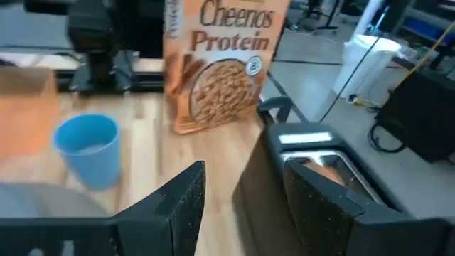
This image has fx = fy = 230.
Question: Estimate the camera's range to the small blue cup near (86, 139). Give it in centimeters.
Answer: about 34.6 centimeters

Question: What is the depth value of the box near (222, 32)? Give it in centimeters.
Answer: about 37.8 centimeters

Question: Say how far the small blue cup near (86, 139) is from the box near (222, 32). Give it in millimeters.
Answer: about 270 millimeters

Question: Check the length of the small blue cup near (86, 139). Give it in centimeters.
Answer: about 10.5 centimeters

